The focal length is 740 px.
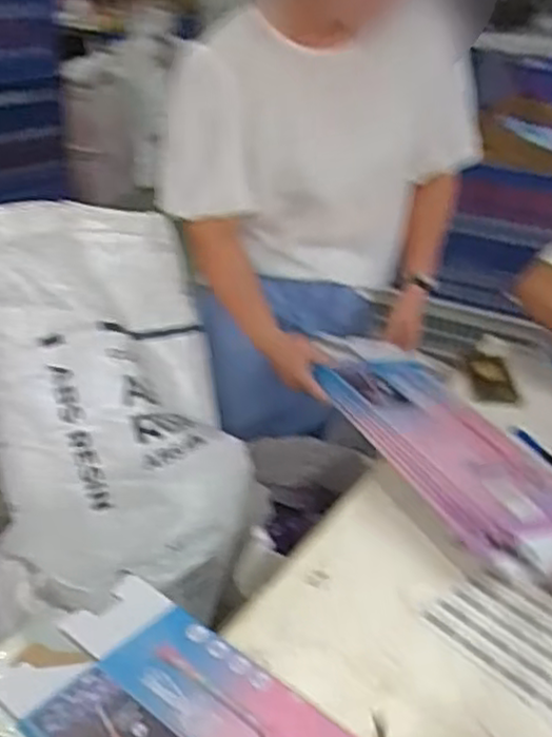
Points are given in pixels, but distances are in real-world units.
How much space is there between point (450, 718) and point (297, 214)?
86.6 cm

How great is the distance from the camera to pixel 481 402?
1.299 meters

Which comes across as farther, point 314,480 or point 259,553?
point 314,480

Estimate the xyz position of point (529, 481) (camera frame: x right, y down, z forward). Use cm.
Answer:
(34.4, 15.7, 101.8)

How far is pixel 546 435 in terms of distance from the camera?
1209 mm

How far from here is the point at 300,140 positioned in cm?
122.5

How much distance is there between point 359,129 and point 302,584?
0.751 meters

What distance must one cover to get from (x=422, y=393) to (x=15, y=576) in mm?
725

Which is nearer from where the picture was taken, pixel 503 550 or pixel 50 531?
pixel 503 550

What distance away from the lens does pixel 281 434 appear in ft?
4.745

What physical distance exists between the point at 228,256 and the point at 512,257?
1.500m

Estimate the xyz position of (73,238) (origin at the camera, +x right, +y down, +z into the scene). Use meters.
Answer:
(-0.284, -0.176, 1.054)

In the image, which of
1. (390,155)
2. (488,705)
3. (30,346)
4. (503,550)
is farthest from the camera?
(390,155)

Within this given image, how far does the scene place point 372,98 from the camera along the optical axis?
1.230 m

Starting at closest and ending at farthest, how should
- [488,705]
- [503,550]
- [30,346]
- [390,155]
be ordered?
[488,705], [503,550], [30,346], [390,155]

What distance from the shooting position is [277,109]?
1190mm

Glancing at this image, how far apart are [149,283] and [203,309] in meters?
0.154

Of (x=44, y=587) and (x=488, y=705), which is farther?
(x=44, y=587)

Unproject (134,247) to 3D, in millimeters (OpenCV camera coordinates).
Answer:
(-211, -174, 1120)

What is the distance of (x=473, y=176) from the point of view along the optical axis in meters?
2.506

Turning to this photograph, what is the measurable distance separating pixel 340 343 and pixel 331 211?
8.87 inches

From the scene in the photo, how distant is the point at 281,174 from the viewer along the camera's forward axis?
1.254 metres

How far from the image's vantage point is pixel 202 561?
3.503 feet
